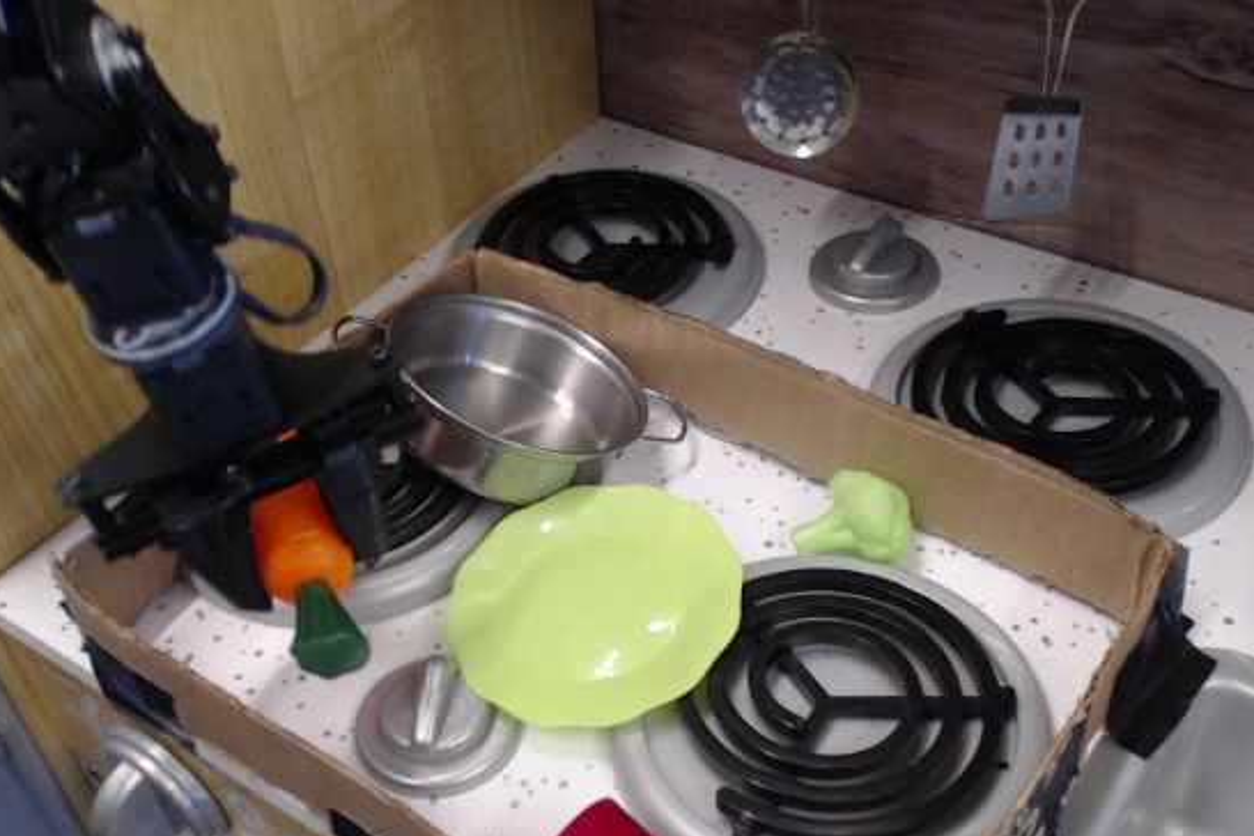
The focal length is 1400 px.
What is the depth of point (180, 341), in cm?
34.6
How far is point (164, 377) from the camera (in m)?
0.362
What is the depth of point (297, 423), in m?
0.389
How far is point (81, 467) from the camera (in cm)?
39.2
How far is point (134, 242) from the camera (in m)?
0.331
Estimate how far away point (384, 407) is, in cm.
41.1
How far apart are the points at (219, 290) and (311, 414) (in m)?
0.047
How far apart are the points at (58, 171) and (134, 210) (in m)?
0.032
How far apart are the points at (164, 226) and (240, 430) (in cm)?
6.8
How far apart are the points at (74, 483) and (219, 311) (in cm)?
7.6
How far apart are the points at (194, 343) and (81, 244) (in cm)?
3.5
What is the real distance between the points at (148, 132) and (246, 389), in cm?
8.1
